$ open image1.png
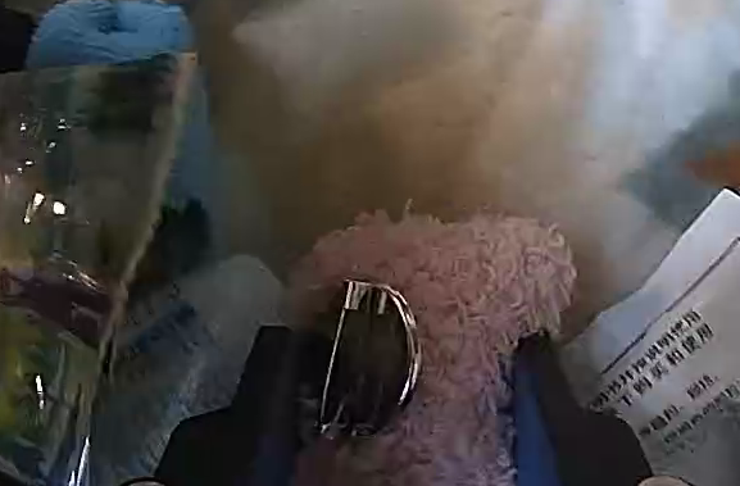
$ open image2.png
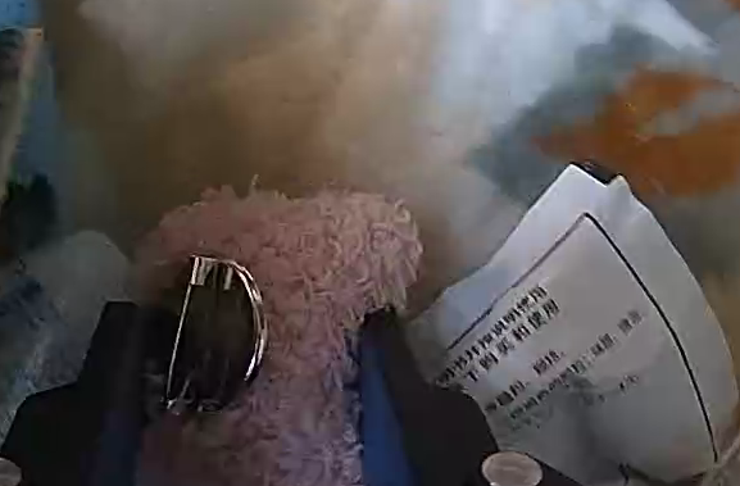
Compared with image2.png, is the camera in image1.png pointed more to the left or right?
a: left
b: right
a
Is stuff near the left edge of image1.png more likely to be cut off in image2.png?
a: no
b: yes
b
